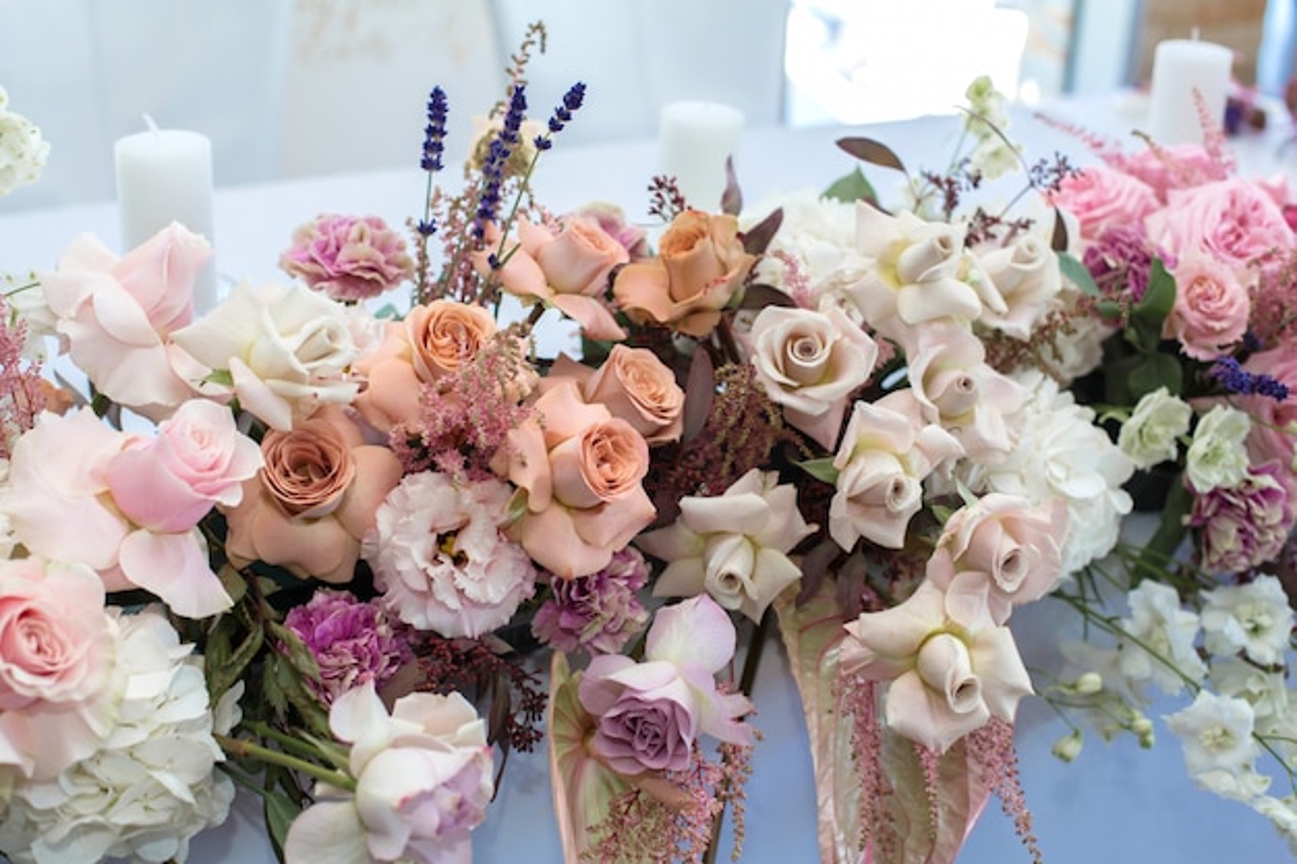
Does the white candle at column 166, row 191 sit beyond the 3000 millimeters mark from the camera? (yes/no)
no
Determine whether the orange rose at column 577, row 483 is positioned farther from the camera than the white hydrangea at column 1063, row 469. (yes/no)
no
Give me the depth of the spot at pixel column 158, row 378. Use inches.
46.4 inches
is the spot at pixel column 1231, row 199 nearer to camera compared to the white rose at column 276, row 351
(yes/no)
no
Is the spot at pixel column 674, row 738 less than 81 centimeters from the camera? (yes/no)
no
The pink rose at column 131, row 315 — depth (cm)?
116.3 centimeters
